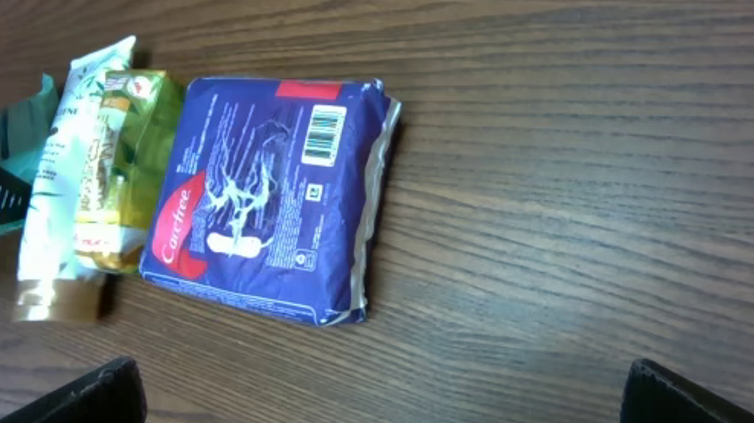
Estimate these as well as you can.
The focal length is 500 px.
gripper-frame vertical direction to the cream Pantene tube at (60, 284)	Down
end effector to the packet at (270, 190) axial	16.3 centimetres
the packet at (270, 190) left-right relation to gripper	Left
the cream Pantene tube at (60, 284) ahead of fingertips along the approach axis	18.5 centimetres
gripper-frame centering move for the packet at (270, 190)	Left 5.7 centimetres / down 2.9 centimetres
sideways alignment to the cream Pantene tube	Left 20.1 centimetres
